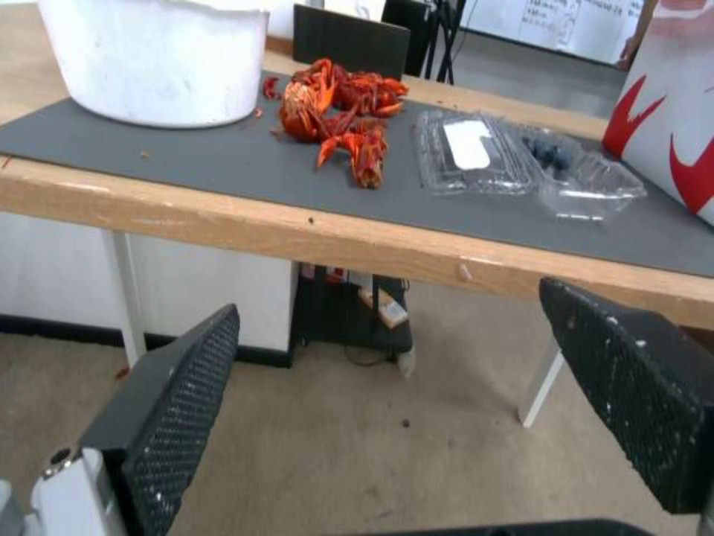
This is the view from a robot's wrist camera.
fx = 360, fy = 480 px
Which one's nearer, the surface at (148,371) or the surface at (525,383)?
The surface at (148,371)
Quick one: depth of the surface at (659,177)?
~50.4 centimetres
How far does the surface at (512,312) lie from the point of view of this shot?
~168.1 centimetres
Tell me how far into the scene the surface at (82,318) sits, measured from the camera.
~115.6 centimetres
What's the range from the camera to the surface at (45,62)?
~42.4 centimetres
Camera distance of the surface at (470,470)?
~108.8 centimetres
